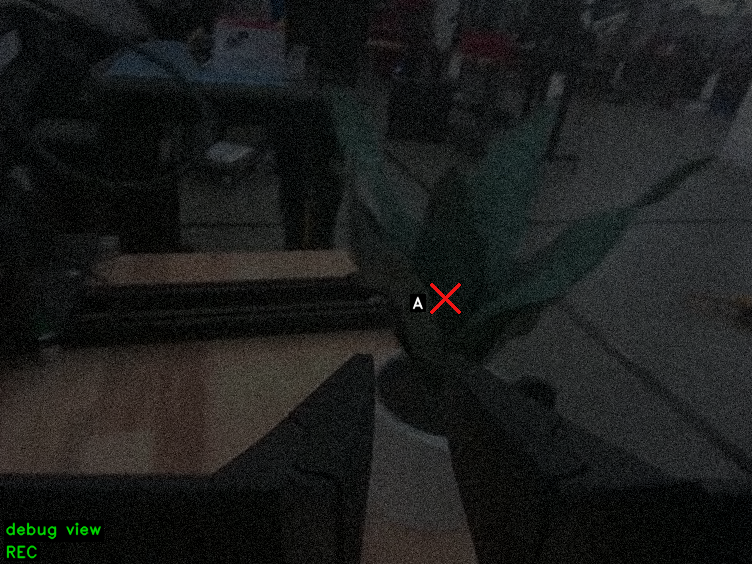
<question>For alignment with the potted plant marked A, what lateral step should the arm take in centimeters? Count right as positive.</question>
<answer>3.2</answer>
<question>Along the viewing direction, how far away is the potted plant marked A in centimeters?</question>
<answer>26.0</answer>
